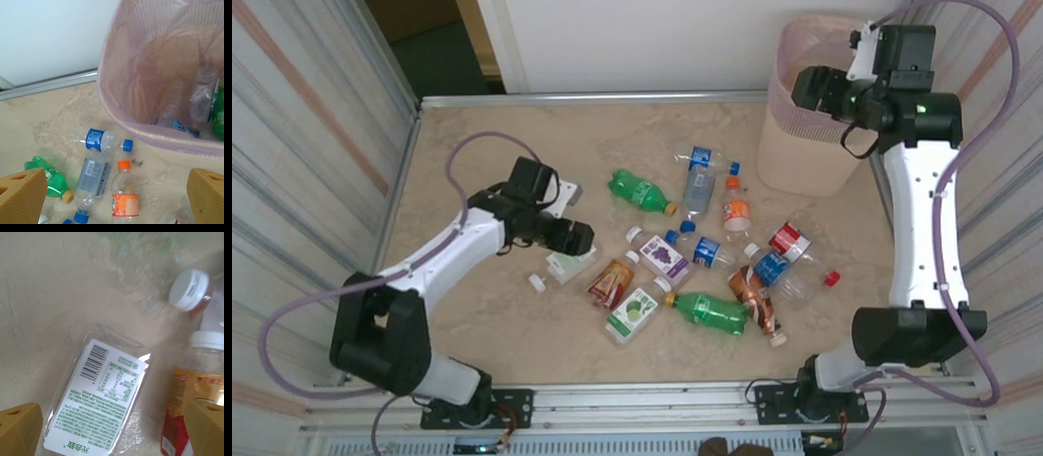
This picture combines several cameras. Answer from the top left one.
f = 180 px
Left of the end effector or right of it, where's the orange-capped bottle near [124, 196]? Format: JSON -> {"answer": "right"}
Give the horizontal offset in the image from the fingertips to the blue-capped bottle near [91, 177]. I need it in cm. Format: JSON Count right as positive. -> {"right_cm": -6.0}
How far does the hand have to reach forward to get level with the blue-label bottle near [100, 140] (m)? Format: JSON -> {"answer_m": 0.301}
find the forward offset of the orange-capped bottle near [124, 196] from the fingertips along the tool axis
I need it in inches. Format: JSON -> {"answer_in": 7.5}
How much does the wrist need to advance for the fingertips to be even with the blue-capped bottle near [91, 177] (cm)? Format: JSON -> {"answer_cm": 23.8}
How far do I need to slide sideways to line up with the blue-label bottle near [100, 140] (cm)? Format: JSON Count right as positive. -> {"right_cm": -4.1}
